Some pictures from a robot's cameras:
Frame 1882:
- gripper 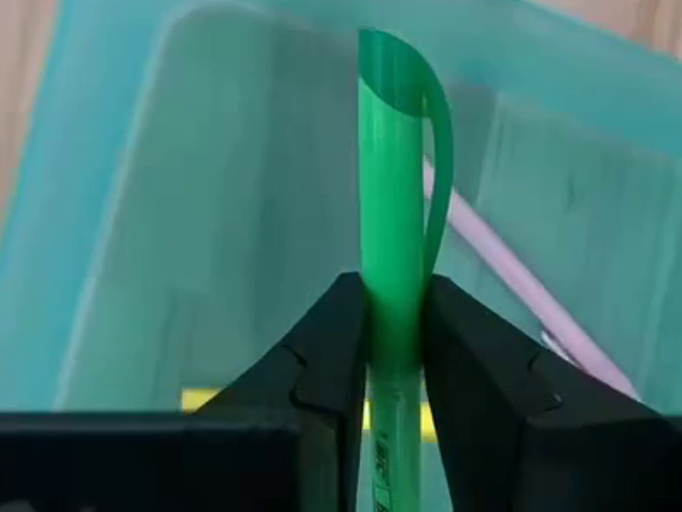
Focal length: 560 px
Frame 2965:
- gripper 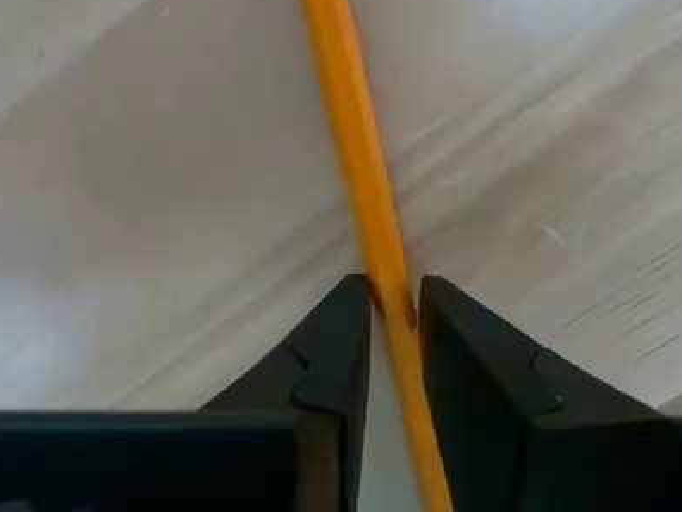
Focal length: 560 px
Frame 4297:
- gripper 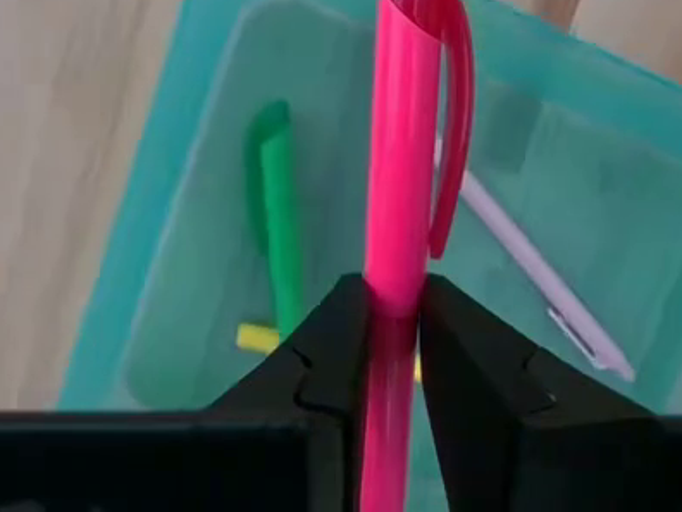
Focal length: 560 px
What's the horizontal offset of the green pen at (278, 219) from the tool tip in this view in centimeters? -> 3.8 left
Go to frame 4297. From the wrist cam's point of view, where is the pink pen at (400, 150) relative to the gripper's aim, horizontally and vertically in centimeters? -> 0.2 left, 3.1 up
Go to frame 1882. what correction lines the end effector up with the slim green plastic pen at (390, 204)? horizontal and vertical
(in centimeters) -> 0.4 left, 2.4 up
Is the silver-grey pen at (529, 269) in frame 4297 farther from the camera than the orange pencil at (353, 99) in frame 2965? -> yep
